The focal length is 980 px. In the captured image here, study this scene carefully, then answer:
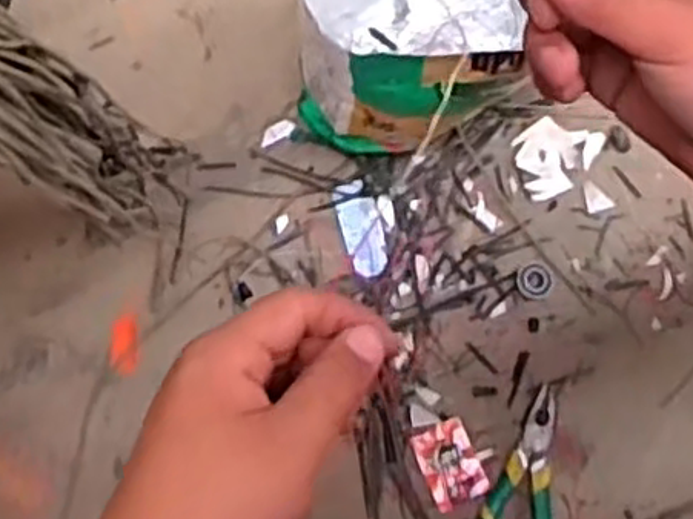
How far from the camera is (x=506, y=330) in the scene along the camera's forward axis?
0.916 m

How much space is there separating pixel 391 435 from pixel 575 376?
0.583 ft

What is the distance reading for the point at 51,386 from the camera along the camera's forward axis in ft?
3.136

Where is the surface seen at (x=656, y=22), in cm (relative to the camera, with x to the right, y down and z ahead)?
(10.8, -8.2, 32.8)

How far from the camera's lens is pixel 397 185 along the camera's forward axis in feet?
3.091

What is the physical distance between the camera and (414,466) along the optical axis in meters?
0.905

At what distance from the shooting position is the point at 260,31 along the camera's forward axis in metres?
0.992

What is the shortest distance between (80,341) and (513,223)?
0.432 meters

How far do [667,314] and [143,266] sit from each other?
49.5 centimetres

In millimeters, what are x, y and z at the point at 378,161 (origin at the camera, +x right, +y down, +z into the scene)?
(32, -95, 946)

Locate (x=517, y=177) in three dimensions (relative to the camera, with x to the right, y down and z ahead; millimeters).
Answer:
(165, -79, 934)

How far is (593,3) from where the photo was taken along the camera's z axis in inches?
13.03

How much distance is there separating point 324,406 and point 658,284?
0.632 meters

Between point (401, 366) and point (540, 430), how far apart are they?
0.138 metres

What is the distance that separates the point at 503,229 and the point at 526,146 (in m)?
0.084

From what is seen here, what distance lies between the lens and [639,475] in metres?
0.893

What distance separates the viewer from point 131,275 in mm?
945

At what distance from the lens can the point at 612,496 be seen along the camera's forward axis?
0.890 m
